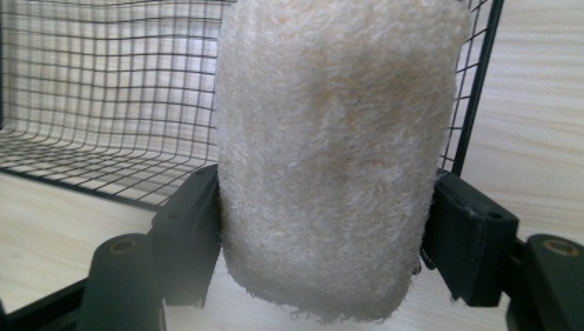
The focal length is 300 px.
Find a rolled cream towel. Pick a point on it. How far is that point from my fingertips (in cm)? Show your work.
Where the fingertips would meet: pixel (315, 182), depth ≈ 11.2 cm
Rolled cream towel: pixel (331, 159), depth ≈ 6.4 cm
Ahead = object depth - fingertip depth = 6.4 - 11.2 = -4.8 cm
Right of the fingertips ≈ 0.0 cm
Down from the fingertips ≈ -0.8 cm
Straight-line distance = √(ahead² + right² + down²) = √((-4.8)² + 0.0² + (-0.8)²) = 4.9 cm
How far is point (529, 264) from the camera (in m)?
0.06
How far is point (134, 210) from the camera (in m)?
0.26
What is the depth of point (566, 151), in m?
0.17
